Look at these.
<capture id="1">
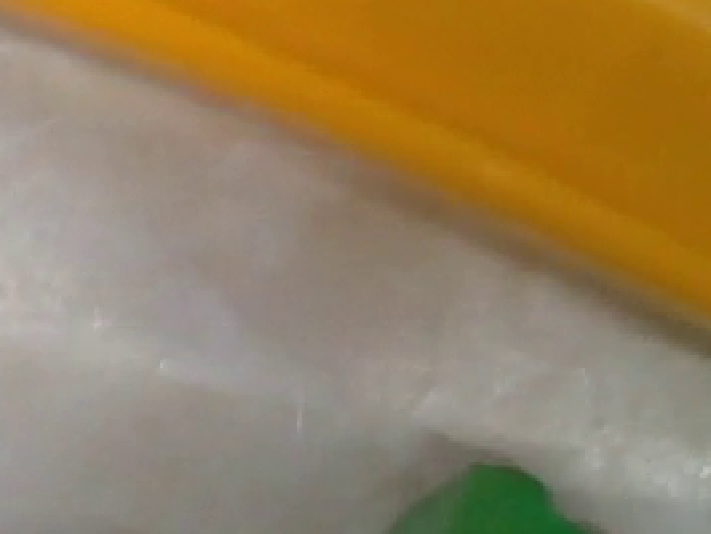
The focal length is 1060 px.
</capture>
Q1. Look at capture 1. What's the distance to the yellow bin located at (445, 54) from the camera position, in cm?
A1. 8.2 cm.

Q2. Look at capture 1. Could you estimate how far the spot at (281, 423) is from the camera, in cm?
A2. 11.9 cm.

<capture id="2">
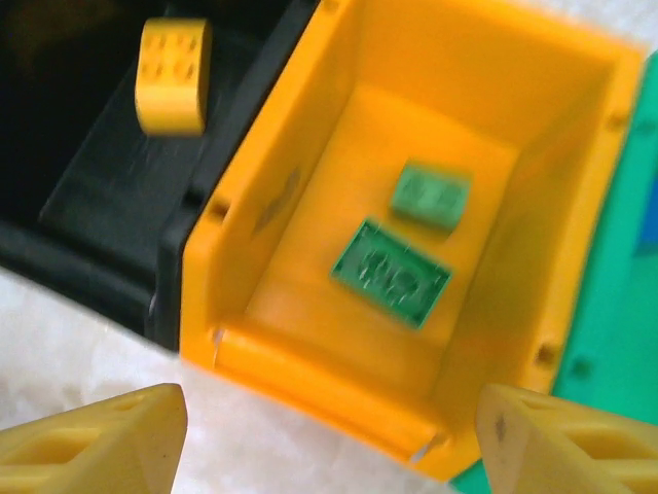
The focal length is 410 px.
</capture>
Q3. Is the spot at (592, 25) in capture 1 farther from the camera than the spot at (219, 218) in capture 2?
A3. No.

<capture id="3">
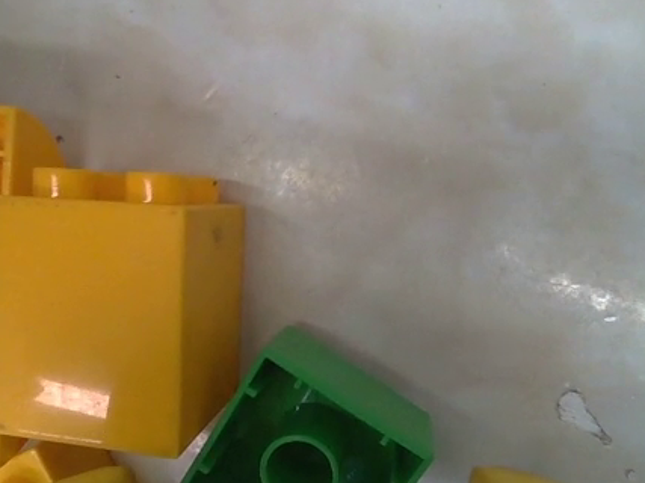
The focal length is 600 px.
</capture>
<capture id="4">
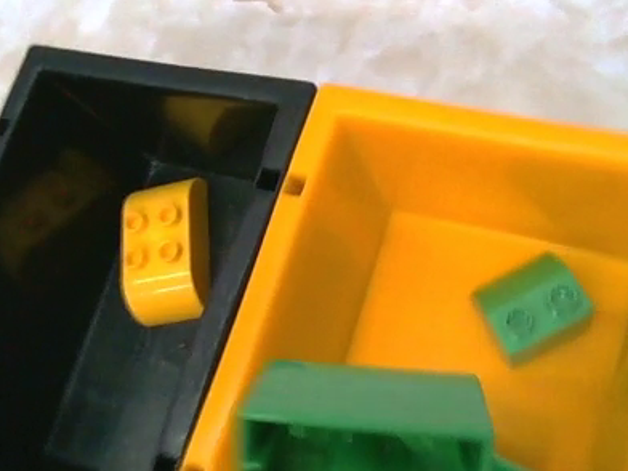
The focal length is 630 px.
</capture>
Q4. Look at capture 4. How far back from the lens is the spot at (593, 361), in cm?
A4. 21.7 cm.

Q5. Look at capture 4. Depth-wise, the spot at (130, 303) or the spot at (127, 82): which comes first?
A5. The spot at (127, 82).

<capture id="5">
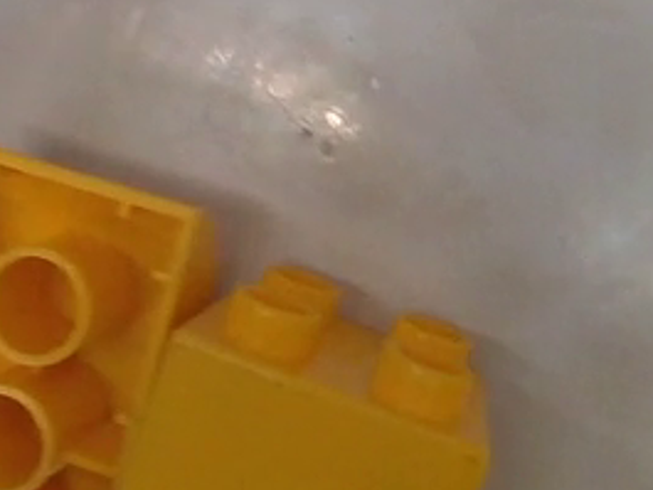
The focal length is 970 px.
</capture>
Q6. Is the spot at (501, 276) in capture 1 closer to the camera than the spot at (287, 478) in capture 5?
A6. No.

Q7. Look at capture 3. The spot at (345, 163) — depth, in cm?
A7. 11.2 cm.

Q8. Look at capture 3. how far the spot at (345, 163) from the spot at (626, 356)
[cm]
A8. 6.2 cm.

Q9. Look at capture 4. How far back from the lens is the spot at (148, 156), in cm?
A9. 30.3 cm.

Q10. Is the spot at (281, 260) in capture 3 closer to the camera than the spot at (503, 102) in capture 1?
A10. No.

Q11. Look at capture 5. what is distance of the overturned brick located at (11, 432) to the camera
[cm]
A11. 11.1 cm.

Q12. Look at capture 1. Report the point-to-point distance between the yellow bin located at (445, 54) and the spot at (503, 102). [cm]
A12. 0.6 cm.

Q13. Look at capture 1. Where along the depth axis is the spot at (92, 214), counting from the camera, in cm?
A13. 11.7 cm.

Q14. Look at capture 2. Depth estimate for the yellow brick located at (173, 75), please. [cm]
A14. 20.6 cm.

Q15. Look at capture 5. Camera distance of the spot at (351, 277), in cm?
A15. 12.1 cm.

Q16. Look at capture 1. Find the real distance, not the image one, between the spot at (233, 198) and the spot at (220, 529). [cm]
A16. 3.7 cm.

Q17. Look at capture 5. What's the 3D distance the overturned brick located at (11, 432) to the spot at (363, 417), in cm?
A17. 4.5 cm.

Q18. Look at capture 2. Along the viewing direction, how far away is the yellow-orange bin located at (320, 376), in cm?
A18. 15.5 cm.

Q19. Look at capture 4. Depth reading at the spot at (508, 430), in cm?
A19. 21.8 cm.

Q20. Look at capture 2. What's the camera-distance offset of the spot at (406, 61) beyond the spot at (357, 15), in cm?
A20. 2.7 cm.

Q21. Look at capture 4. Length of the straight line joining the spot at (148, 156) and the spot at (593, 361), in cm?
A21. 21.3 cm.

